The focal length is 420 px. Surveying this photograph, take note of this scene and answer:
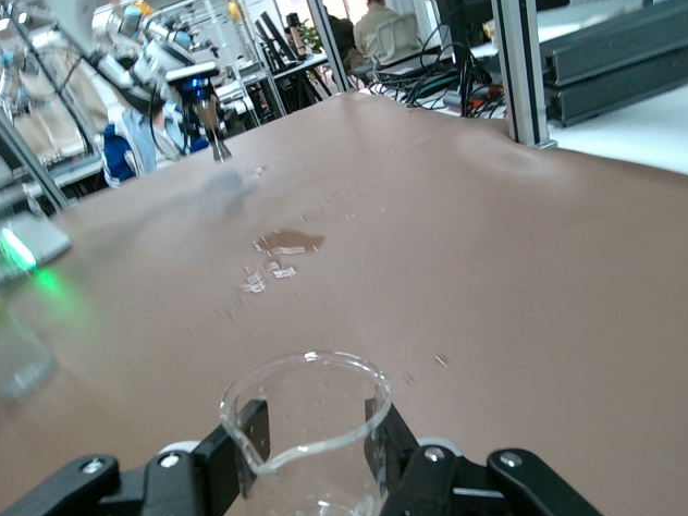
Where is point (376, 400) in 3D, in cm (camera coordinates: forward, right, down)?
(14.9, 1.1, 5.0)

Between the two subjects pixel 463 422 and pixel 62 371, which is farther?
pixel 62 371

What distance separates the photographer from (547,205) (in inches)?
19.11

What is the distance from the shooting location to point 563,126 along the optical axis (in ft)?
2.27

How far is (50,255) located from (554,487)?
1151 mm

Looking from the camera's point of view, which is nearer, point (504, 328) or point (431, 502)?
point (431, 502)

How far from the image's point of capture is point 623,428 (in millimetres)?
250

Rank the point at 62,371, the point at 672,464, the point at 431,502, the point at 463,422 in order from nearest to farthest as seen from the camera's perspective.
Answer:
the point at 431,502 < the point at 672,464 < the point at 463,422 < the point at 62,371

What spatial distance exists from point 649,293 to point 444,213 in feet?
0.86

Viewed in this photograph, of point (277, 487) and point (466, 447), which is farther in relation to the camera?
point (466, 447)

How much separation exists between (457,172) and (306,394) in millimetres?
558

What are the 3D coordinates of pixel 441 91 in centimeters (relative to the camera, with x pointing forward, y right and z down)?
(119.9, 27.8, -47.4)

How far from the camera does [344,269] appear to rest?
1.688 ft

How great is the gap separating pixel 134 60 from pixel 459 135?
0.69 metres

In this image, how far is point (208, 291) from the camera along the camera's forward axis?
586 mm

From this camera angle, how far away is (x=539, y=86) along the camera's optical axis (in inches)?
23.02

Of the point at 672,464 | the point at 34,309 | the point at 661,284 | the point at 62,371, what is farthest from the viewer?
the point at 34,309

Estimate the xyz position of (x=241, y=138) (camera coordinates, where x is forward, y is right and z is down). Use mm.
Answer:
(1534, -374, -434)

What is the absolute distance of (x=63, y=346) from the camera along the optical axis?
584mm

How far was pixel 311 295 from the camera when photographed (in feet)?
1.60

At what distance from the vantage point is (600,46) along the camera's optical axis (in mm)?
638

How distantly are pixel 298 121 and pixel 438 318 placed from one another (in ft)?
3.98
